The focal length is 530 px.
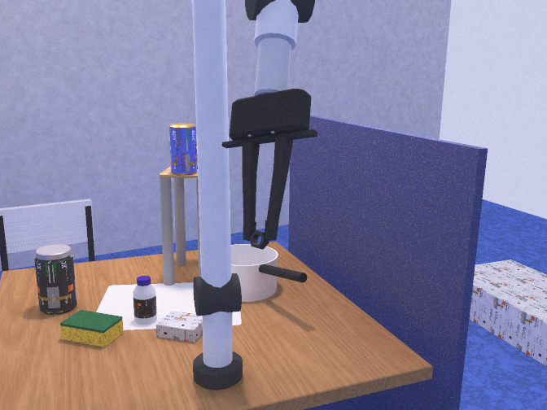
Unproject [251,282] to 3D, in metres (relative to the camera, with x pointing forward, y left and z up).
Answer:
(1.307, 0.053, -0.190)

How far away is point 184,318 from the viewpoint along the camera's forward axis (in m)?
1.163

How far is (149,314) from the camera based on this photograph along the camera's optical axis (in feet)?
3.917

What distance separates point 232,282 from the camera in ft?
3.068

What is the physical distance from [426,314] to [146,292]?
23.88 inches

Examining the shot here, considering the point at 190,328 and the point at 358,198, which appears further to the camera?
the point at 358,198

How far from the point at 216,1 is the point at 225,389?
2.167 feet

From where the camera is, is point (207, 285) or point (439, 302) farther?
point (439, 302)

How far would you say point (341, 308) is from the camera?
128.5 centimetres

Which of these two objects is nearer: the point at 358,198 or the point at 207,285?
the point at 207,285

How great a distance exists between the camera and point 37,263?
1.213 m

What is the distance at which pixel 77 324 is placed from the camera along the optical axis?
110.9 centimetres

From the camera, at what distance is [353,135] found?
135.2 cm

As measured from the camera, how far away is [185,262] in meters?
1.557

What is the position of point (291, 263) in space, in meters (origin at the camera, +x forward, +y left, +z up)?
(1.582, -0.052, -0.175)

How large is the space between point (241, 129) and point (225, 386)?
0.512m

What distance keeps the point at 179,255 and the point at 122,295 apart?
0.238 metres

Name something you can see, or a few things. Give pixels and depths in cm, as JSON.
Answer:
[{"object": "nut", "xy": [254, 240], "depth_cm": 62.9}, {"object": "jar", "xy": [55, 279], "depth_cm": 121.8}, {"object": "can", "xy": [183, 149], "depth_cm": 131.2}, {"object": "box", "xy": [180, 326], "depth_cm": 112.6}]
